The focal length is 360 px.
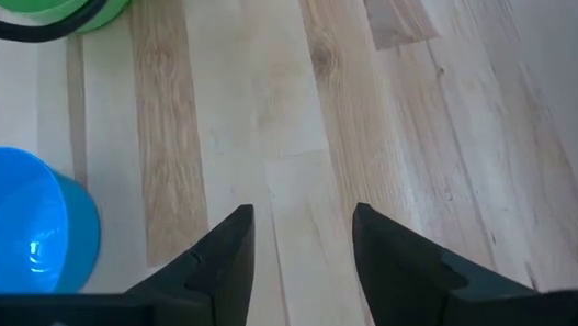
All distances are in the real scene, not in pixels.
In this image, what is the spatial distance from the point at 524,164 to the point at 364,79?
10.5cm

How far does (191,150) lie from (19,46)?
186 millimetres

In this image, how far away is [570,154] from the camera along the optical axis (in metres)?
0.209

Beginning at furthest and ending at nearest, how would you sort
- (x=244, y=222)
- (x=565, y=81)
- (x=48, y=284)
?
(x=48, y=284)
(x=565, y=81)
(x=244, y=222)

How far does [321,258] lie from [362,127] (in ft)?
0.280

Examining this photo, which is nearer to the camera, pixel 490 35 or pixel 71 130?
pixel 490 35

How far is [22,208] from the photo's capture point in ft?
0.829

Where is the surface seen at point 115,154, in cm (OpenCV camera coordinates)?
(-12.6, -0.6, 25.2)

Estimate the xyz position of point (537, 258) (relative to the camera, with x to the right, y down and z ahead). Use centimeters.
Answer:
(13.6, 5.2, 20.2)

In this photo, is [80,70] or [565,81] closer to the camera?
[565,81]

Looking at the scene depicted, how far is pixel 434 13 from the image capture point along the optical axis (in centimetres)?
23.7

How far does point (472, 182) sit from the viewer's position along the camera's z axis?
21.4cm

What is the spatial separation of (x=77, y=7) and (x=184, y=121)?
0.354ft

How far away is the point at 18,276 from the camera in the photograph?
245mm

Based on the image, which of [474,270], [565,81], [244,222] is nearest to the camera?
[474,270]

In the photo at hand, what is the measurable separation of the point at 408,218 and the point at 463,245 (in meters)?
0.032

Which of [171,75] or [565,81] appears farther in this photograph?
[171,75]

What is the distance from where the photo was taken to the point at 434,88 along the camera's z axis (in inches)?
8.97

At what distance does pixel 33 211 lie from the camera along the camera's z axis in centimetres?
25.2

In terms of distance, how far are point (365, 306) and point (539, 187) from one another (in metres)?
0.119

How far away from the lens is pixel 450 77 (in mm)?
228

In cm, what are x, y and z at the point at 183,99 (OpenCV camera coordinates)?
(-7.6, -4.6, 25.2)

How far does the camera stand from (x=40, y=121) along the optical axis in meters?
0.266
